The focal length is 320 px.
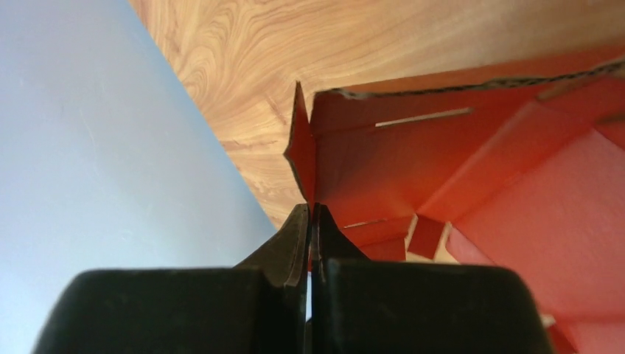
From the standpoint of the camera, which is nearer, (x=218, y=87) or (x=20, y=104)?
(x=218, y=87)

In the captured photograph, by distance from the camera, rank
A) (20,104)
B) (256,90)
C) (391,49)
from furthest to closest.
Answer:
(20,104) > (256,90) > (391,49)

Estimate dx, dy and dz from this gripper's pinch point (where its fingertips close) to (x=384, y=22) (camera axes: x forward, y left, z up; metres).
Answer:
(0.014, -0.045, 0.097)

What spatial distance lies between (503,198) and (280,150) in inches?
10.55

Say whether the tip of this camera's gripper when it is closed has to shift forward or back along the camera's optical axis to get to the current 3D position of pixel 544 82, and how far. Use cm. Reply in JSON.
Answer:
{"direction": "back", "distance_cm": 4.2}

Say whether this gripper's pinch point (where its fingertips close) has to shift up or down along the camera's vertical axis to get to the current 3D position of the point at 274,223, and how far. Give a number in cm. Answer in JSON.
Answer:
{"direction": "down", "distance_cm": 8.1}

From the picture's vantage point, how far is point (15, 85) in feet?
1.693

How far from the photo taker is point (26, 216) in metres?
0.532

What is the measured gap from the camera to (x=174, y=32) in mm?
440

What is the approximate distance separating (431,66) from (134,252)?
636 mm

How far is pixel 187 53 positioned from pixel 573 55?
1.480 feet

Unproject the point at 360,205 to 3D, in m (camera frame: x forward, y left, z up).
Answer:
(0.163, -0.027, -0.016)

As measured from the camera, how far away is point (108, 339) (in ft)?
0.098

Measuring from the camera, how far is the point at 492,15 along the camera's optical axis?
0.403 ft

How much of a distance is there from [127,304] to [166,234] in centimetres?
66.6

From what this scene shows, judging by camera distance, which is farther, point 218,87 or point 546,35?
point 218,87

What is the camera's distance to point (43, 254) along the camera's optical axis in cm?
54.4

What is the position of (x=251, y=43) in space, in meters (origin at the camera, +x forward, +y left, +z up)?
(0.287, 0.052, 0.119)

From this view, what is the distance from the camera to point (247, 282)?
0.034 metres

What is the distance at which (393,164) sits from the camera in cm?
13.2

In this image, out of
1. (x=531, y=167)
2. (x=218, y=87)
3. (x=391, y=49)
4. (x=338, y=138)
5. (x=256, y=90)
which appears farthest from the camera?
(x=218, y=87)

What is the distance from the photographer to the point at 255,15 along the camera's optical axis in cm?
25.4

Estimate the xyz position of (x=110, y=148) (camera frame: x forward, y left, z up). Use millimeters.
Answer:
(580, 368, 49)

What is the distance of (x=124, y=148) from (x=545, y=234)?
0.642 meters

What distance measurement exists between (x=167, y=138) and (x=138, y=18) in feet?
0.739

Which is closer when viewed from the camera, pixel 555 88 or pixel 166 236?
pixel 555 88

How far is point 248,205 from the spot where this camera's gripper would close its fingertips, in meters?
0.573
